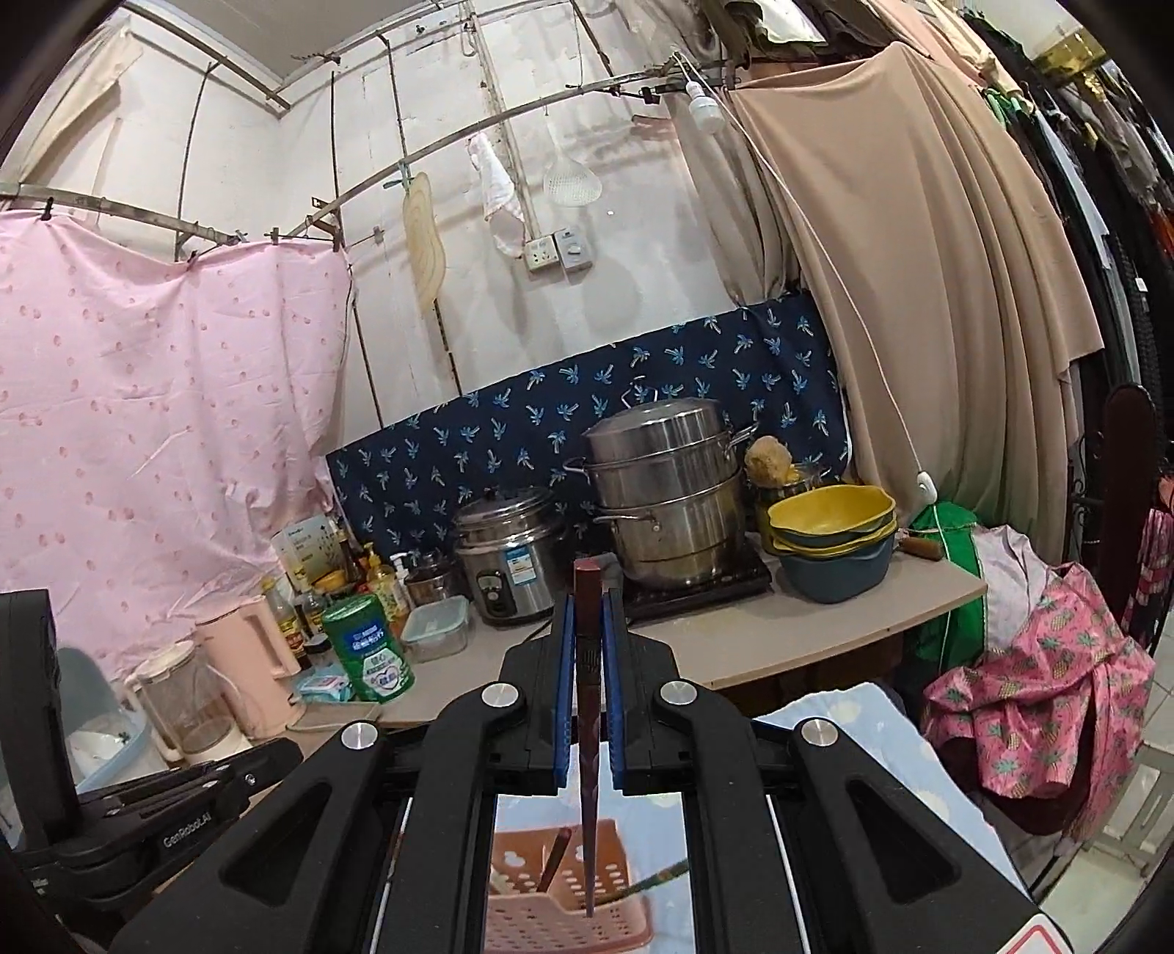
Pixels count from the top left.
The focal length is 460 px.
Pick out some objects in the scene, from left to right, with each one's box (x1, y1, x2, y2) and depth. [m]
- pink electric kettle: [194, 597, 305, 740]; 0.586 m
- green canister: [322, 594, 414, 702]; 0.700 m
- clear plastic container: [401, 596, 470, 663]; 0.853 m
- silver rice cooker: [454, 487, 570, 626]; 0.900 m
- yellow plastic basin: [768, 484, 895, 550]; 0.762 m

